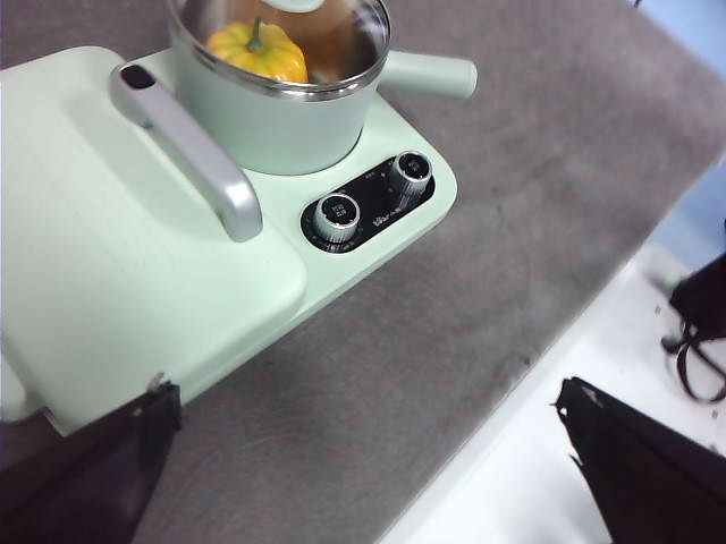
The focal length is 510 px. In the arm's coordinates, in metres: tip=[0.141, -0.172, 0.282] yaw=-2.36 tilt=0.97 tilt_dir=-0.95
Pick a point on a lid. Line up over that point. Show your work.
Lid: at (261, 34)
Where the gripper would land: (282, 541)
Gap right in the image ≈ -0.059 m
Gap up in the image ≈ 0.327 m
Image right, in the arm's axes = (cos(yaw), sin(yaw)) = (cos(-2.36), sin(-2.36)) = (-0.710, -0.704)
Image up, in the arm's axes = (-sin(yaw), cos(yaw)) = (0.704, -0.710)
Move = gap right × image right + gap up × image up = -0.059 × (-0.710, -0.704) + 0.327 × (0.704, -0.710) = (0.272, -0.191) m
Target = tip + move = (0.141, -0.172) + (0.272, -0.191) = (0.413, -0.363) m
Length of the move = √(0.272² + (-0.191)²) = 0.332 m
Lined up before moving (within 0.02 m)? 0.332 ≥ 0.02, so no
